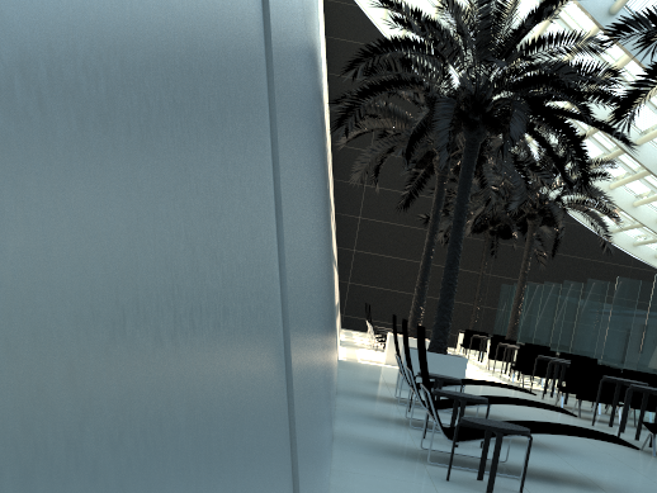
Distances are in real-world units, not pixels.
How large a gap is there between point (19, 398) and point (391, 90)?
59.5 feet

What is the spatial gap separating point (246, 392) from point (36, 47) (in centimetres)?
137

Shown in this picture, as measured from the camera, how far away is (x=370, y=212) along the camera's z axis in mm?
42576

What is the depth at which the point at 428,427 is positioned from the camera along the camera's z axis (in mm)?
12239

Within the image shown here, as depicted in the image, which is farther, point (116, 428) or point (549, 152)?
point (549, 152)

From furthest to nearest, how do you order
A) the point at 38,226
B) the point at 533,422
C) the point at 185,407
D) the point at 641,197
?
the point at 641,197, the point at 533,422, the point at 185,407, the point at 38,226

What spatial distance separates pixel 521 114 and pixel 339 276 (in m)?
26.3

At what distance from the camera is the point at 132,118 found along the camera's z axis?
44.2 inches

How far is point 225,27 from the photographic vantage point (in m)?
2.19

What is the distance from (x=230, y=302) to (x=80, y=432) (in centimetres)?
112

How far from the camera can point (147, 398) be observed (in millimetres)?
1070

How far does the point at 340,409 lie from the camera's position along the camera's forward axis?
41.3 ft

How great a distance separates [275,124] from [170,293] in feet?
7.43

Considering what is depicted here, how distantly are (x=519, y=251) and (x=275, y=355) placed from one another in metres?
40.1

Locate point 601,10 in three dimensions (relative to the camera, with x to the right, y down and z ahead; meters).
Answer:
(5.70, -4.83, 23.91)

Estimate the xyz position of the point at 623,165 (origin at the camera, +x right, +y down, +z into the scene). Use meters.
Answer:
(8.69, -2.37, 33.01)

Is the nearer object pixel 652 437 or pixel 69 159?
pixel 69 159

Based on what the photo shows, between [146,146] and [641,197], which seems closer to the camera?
[146,146]

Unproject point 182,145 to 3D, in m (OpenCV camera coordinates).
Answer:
(-0.18, -0.12, 1.46)

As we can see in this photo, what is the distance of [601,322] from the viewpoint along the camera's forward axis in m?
25.6

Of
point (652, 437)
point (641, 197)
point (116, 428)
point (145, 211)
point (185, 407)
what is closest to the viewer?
point (116, 428)

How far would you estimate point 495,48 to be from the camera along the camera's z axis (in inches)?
682

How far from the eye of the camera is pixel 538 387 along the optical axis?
24682mm
